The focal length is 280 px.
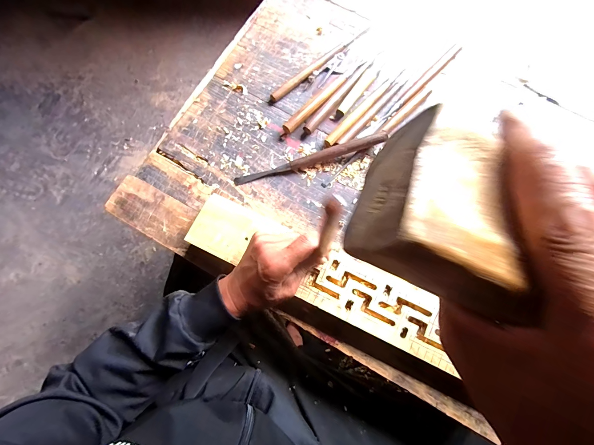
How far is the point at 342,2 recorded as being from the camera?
54.7cm

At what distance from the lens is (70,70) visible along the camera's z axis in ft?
3.505

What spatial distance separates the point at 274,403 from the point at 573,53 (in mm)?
1063

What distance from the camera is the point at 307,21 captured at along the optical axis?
0.536 meters

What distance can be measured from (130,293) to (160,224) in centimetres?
57.6

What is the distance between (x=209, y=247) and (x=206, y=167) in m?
0.143

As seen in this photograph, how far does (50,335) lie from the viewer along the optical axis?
844 mm

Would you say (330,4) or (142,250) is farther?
(142,250)

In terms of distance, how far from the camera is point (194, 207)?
0.446 m

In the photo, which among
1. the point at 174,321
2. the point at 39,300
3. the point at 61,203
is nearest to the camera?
the point at 174,321

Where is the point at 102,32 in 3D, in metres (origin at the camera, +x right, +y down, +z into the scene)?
(-0.781, -0.766, 1.128)

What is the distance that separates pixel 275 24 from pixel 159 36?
35.81 inches

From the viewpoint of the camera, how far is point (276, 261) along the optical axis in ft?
1.017

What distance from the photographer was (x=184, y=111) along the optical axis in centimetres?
49.0

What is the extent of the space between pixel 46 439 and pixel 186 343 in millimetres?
132

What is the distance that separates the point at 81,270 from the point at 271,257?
86.7cm

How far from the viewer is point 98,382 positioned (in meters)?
0.325

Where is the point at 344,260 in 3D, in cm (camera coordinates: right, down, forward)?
(6.8, 5.6, 40.6)

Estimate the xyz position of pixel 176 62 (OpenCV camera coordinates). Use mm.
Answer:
(-467, -618, 1084)

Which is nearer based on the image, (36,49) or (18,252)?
(18,252)

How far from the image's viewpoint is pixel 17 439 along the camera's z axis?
23.4cm

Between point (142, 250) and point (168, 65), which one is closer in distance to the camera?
point (142, 250)

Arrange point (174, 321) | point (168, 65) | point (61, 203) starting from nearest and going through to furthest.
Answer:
point (174, 321), point (61, 203), point (168, 65)
